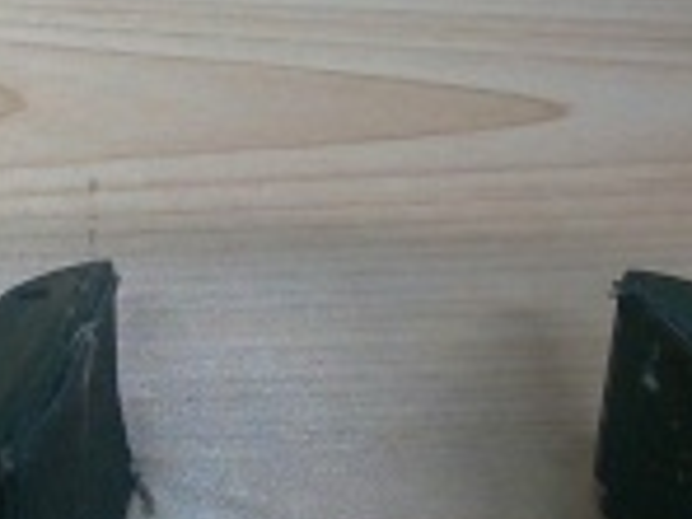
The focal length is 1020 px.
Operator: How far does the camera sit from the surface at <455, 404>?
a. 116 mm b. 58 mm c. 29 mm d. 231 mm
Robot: a. 116 mm
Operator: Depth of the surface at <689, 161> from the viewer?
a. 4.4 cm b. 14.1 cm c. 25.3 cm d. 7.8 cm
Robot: b. 14.1 cm
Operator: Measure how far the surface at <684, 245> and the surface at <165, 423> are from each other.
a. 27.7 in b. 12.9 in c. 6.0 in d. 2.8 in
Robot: d. 2.8 in
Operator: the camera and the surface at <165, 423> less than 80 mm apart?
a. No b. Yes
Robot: a. No
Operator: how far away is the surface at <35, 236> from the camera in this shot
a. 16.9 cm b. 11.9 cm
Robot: b. 11.9 cm
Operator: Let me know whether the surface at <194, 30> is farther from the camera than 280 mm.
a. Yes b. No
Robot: b. No
